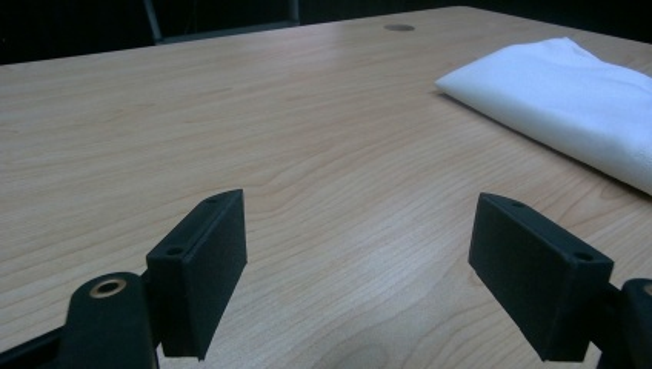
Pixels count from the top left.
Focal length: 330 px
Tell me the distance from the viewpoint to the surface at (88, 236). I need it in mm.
172 millimeters
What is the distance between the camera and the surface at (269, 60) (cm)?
39.8 centimeters
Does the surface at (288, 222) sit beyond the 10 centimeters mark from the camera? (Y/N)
Y
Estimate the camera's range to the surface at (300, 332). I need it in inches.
5.2 inches
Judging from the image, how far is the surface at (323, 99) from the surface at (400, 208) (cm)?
15.8 centimeters
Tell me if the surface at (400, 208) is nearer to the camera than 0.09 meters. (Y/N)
N
